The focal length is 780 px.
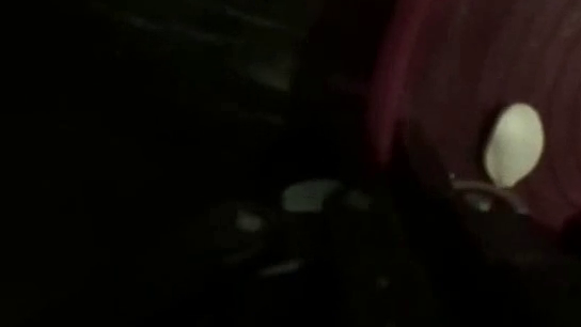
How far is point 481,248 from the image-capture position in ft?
0.386

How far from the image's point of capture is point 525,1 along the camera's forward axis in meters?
0.166

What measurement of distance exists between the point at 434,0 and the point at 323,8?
0.071 ft

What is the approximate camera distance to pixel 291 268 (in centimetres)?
12.3

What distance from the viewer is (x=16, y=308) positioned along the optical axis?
16.0cm

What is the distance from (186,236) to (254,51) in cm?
5.0

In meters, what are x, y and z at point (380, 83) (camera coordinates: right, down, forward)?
(0.016, -0.015, 0.143)

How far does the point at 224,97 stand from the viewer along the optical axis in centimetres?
15.6

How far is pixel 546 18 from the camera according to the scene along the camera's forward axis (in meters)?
0.170

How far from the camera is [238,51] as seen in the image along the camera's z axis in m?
0.153

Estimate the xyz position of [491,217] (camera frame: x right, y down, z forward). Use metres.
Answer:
(0.031, 0.008, 0.128)

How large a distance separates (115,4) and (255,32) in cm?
2.8

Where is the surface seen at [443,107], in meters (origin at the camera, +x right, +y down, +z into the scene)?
(0.032, -0.012, 0.169)

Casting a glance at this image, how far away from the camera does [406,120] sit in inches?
6.47

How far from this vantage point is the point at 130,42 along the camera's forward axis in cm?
14.4
